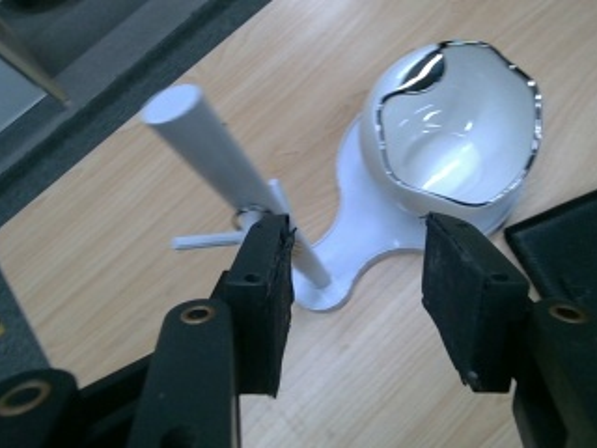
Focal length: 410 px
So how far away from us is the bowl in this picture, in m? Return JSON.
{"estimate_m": 0.36}

